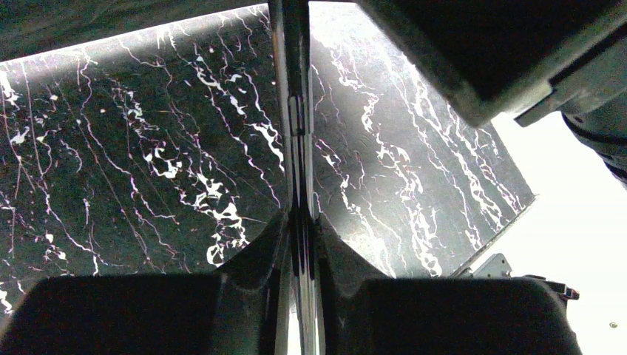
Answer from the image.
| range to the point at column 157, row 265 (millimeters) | 350 |
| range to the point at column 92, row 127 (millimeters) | 357 |
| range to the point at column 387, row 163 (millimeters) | 485 |
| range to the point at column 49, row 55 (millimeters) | 358 |
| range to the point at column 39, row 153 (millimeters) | 334 |
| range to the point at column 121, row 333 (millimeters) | 30 |
